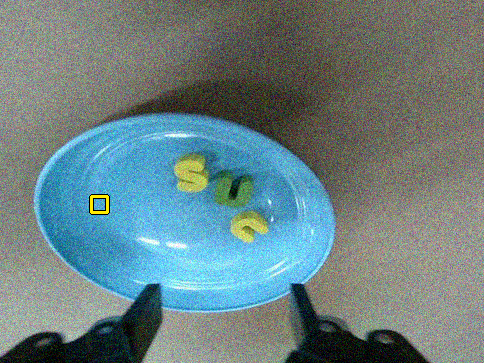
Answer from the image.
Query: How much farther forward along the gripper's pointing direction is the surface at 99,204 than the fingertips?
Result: 1.4 in more.
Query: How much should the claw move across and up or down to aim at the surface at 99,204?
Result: Move 3.4 in left and 1.8 in up to align with the surface at 99,204.
